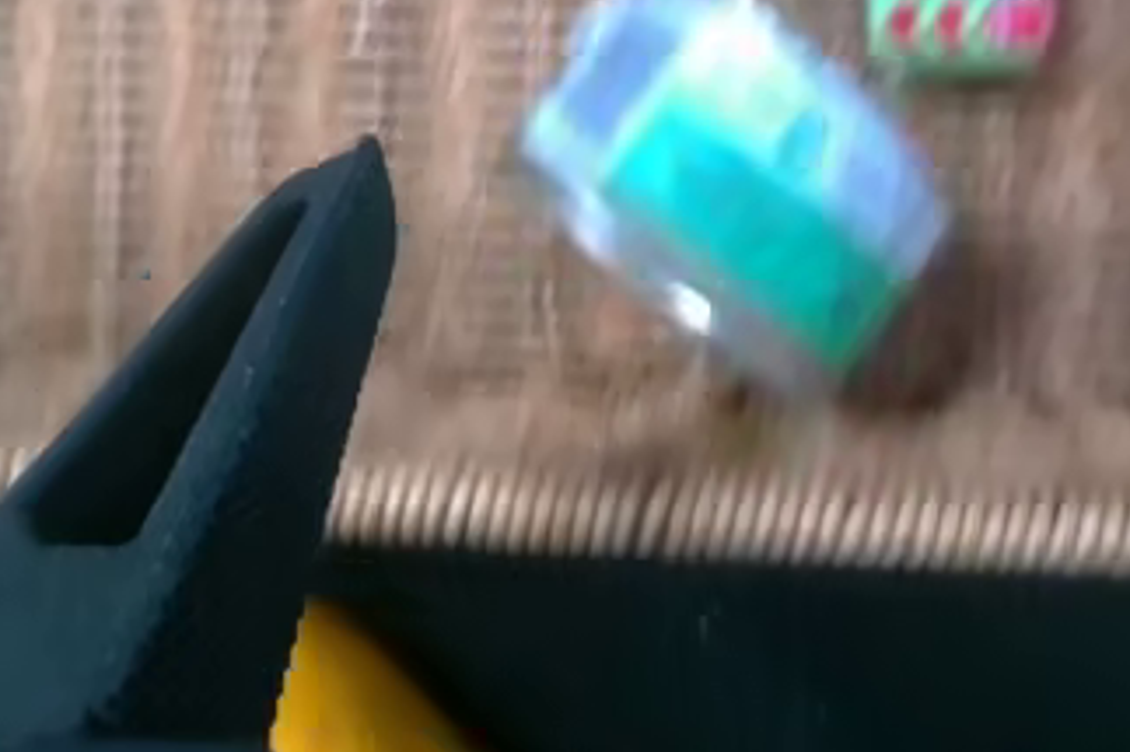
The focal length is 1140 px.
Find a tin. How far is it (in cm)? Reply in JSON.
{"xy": [736, 183], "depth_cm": 15.1}
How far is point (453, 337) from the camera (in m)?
0.217
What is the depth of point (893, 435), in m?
0.201
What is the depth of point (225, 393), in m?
0.093
